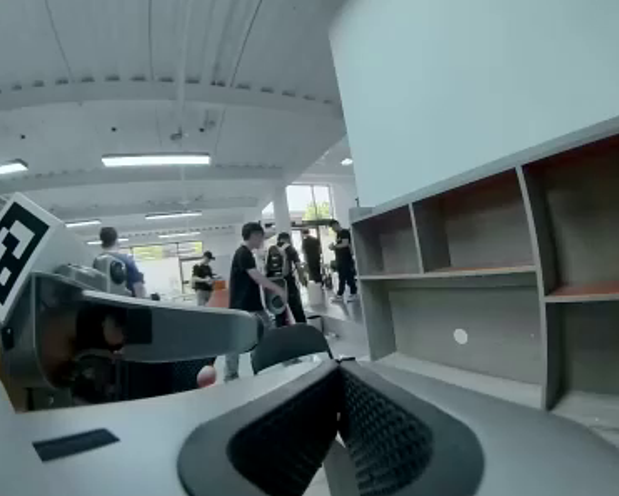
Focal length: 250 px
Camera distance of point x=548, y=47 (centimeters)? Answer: 32.9 cm
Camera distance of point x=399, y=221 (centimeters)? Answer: 88.4 cm
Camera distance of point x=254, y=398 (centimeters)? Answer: 7.8 cm
